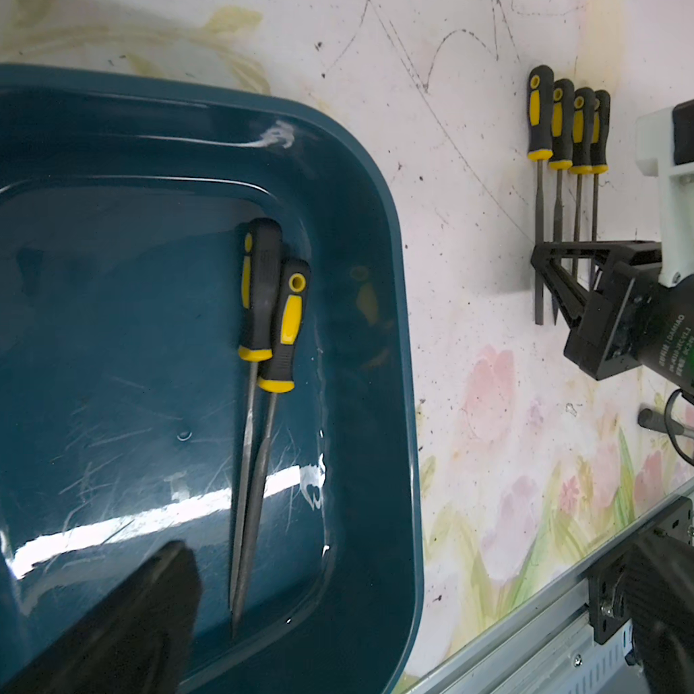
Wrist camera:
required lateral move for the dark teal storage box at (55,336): left
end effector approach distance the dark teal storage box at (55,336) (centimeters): 9.0
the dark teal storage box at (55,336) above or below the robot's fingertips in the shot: above
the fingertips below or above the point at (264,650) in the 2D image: above
